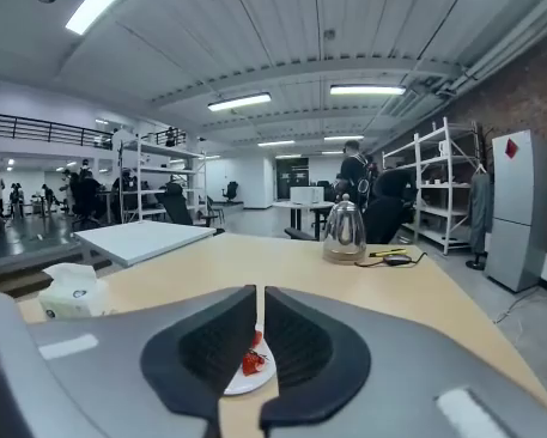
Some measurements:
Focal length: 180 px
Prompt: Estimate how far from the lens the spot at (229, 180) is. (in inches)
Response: 211.5

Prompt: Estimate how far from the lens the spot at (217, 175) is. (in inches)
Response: 213.5

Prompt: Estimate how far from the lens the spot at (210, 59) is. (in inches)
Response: 73.6

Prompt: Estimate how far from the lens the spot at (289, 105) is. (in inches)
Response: 141.9

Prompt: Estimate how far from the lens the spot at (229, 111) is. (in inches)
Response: 147.4

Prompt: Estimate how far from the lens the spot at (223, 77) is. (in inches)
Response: 92.5

